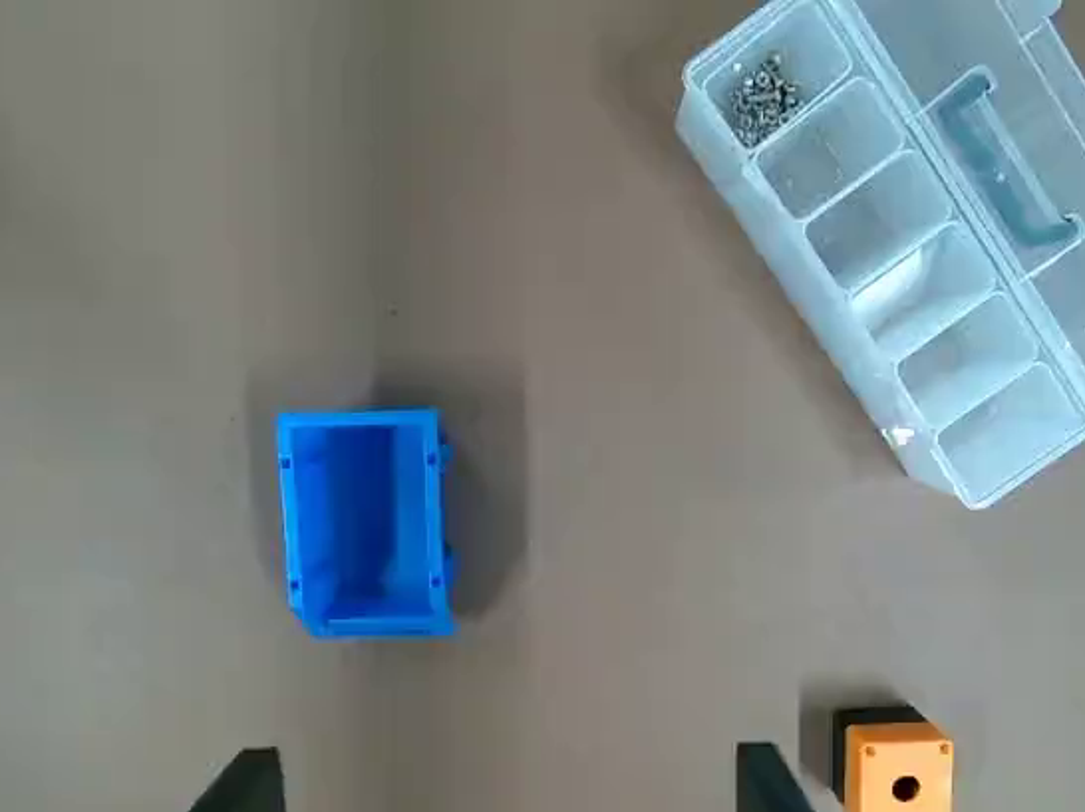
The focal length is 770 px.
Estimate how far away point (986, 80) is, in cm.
50.9
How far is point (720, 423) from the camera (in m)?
0.613
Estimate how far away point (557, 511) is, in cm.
62.3
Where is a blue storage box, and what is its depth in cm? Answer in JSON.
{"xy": [360, 475], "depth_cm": 61.8}
